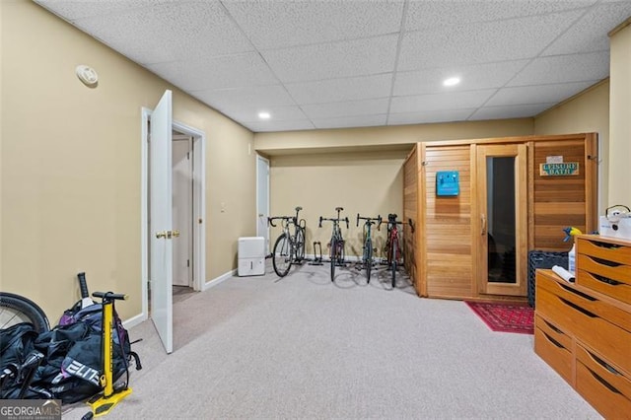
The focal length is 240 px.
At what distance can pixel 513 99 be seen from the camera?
10.4 feet

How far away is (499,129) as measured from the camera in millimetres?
3955

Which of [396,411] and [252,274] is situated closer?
[396,411]

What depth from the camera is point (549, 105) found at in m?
3.38

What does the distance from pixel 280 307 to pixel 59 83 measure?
2713 millimetres

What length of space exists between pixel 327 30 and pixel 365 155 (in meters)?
3.25

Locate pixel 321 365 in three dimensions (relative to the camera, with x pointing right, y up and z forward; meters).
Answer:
(0.05, -1.12, 1.76)

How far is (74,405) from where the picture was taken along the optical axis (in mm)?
1407

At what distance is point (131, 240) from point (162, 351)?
3.49ft

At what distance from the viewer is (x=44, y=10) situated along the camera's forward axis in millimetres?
1708

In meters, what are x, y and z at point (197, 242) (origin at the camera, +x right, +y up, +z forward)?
(-1.61, -0.44, 3.33)

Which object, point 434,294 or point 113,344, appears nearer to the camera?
point 113,344

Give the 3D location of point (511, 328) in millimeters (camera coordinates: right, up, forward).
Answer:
(1843, -1119, 2297)

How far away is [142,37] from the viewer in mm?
1995

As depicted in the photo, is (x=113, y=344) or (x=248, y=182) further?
(x=248, y=182)

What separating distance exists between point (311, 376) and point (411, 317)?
136cm

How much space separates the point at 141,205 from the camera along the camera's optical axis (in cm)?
240

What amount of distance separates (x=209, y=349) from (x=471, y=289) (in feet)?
9.57

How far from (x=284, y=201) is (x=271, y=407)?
4.18m

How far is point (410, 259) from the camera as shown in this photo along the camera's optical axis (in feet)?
12.7

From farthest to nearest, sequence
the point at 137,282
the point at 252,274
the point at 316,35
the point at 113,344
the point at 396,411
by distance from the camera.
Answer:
the point at 252,274
the point at 137,282
the point at 316,35
the point at 113,344
the point at 396,411

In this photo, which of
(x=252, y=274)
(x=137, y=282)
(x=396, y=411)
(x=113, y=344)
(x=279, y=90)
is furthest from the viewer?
(x=252, y=274)

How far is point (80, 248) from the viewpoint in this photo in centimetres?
193
